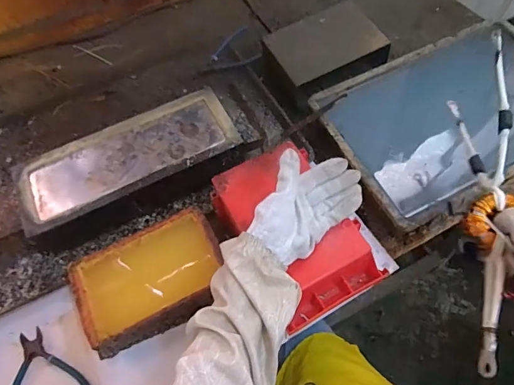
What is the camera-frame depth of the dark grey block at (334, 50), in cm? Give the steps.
Edges: (267, 86), (372, 21)
True size parallel to the image plane ~ 24.3 cm
Size in the image = sqrt((372 - 267)**2 + (86 - 21)**2) = 123 px
Focal length ~ 390 px
Depth = focal length * true size / size in the image = 390 * 24.3 / 123 = 77.0 cm
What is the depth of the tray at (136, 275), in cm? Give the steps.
Edges: (79, 315), (219, 249)
True size parallel to the image plane ~ 22.2 cm
Size in the image = sqrt((219 - 79)**2 + (315 - 249)**2) = 155 px
Depth = focal length * true size / size in the image = 390 * 22.2 / 155 = 55.9 cm
